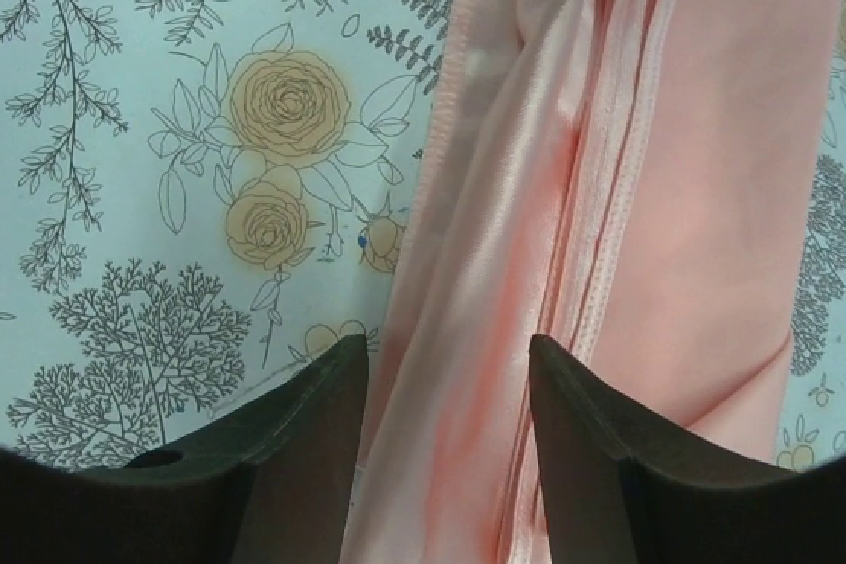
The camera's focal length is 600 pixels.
**Question:** Is the cloth @ column 625, row 136 less than 9cm from the gripper's fingertips? Return JSON.
**Answer:** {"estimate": false}

